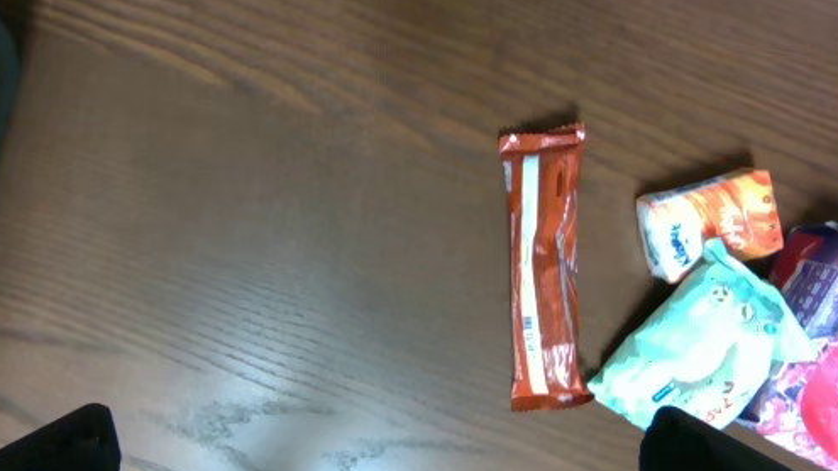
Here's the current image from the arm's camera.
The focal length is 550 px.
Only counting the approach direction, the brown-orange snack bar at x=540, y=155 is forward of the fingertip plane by 256 millimetres.
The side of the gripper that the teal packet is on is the right.
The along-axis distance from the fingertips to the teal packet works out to 190 millimetres.
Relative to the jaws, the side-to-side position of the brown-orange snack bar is 101 millimetres to the right.
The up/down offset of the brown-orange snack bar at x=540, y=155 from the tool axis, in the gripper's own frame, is 28 millimetres down.
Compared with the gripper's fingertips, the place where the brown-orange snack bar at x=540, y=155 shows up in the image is higher.
